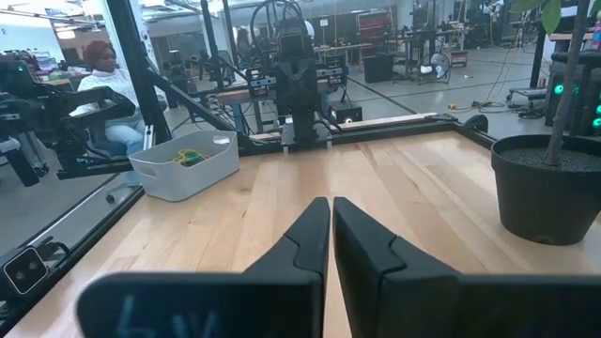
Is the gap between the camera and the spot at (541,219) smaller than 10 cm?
no
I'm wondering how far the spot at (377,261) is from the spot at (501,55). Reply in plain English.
Straight line: 601 cm.
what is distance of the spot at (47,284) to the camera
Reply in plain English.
Depth: 38 cm.
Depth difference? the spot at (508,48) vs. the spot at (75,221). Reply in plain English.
The spot at (508,48) is farther by 425 cm.
